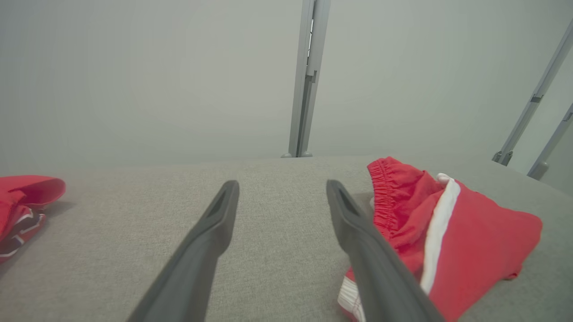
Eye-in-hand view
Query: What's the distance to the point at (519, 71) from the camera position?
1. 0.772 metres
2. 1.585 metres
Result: 1
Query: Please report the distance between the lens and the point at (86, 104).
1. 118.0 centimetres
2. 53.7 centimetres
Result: 2
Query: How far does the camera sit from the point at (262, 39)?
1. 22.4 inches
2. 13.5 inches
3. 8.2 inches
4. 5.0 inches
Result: 1
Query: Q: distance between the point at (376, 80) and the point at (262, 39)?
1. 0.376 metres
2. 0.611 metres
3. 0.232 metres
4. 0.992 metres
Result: 1
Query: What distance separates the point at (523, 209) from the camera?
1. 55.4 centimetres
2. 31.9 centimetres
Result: 2
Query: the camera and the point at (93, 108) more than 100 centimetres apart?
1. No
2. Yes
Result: 1
